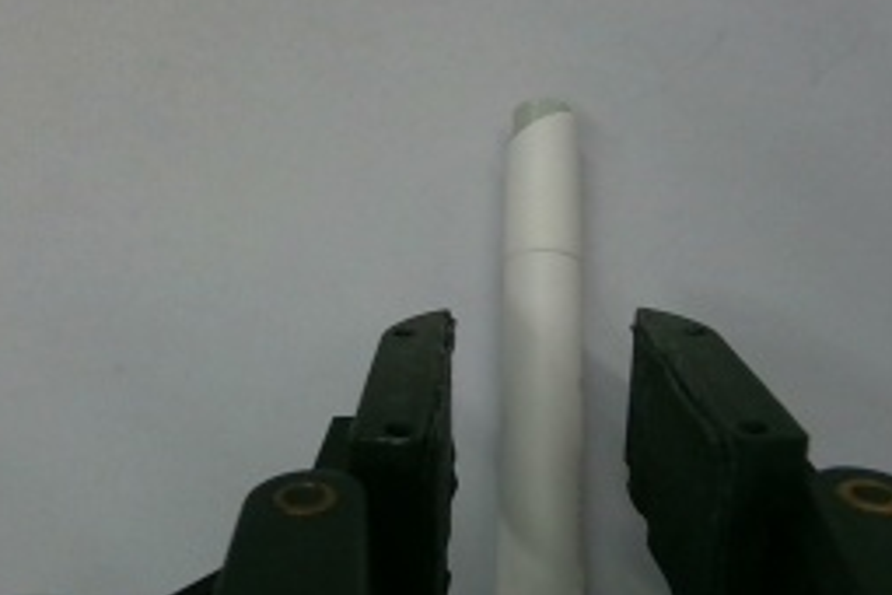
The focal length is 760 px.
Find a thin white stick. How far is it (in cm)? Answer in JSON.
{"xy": [540, 253], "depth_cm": 12.1}
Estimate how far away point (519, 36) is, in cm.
14.3
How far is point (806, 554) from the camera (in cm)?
6.8
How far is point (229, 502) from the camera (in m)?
0.124
